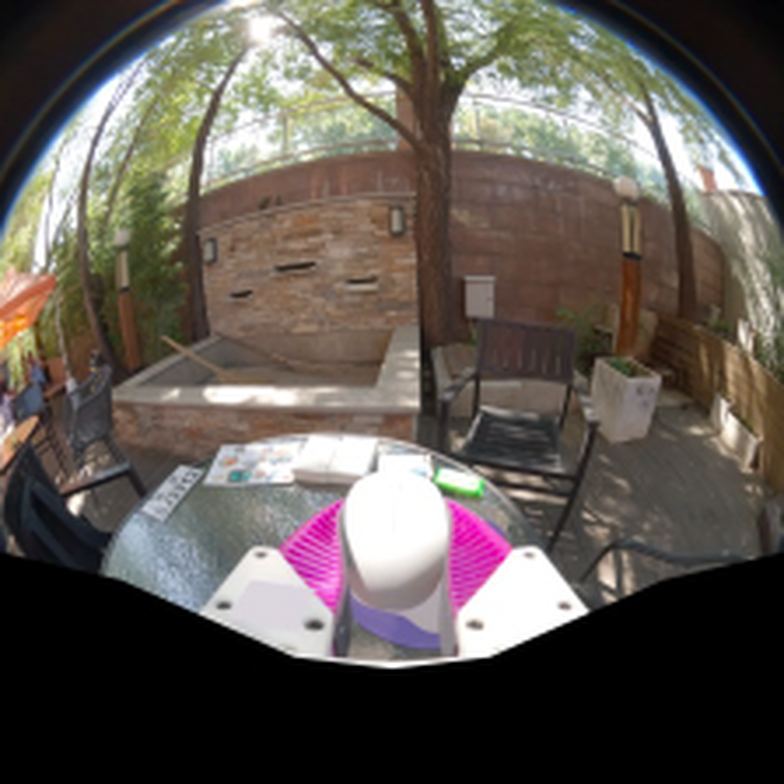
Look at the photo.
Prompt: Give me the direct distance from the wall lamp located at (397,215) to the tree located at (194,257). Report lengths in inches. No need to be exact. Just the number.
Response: 99

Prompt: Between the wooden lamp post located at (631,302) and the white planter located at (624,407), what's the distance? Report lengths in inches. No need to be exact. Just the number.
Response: 38

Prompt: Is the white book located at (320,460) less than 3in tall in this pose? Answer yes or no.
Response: Yes

